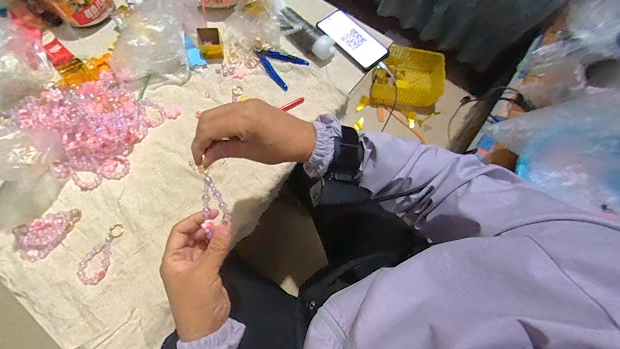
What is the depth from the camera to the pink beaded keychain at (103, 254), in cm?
44.5
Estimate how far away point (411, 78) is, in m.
1.084
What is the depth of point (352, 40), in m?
0.591
